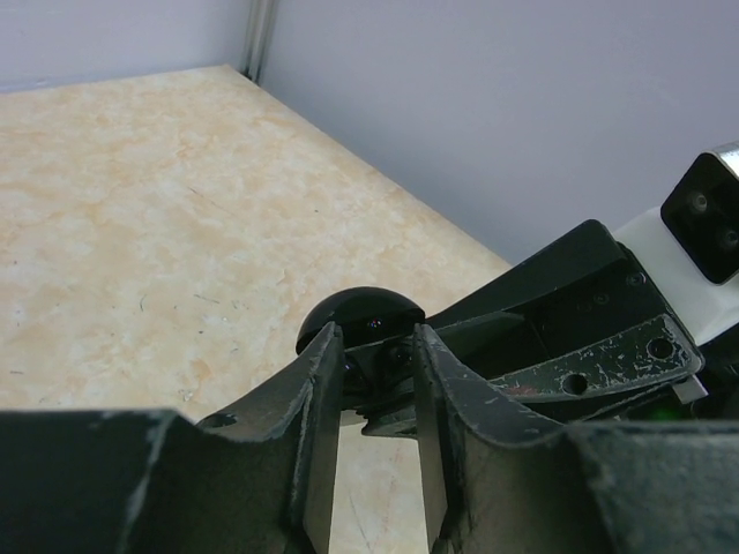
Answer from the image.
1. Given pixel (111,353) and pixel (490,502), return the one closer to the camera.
Pixel (490,502).
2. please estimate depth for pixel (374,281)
52.8 cm.
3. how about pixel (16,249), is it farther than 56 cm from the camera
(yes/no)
No.
